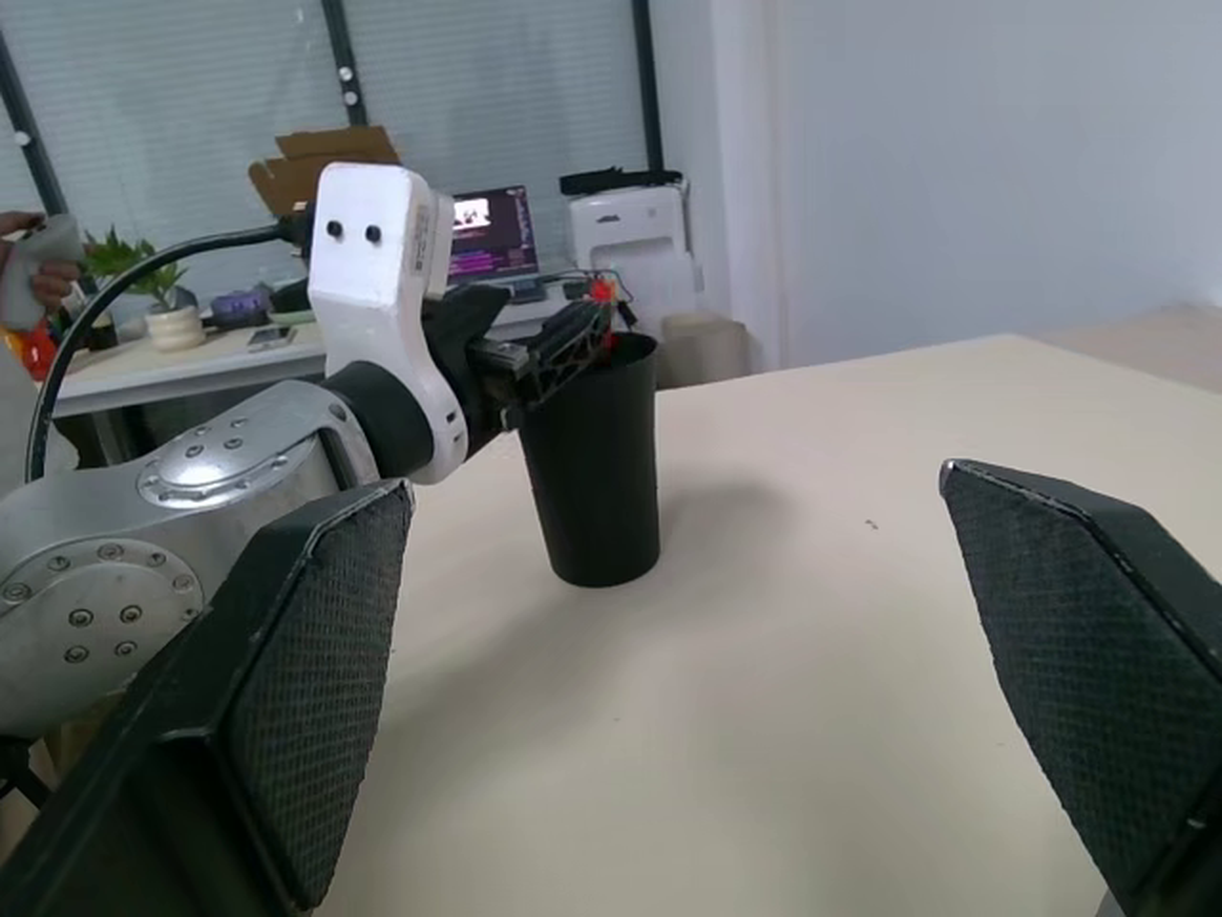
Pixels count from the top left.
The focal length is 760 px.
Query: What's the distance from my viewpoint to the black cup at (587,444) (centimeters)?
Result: Approximately 33.0 centimeters.
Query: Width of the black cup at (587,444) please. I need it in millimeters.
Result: Approximately 60 millimeters.
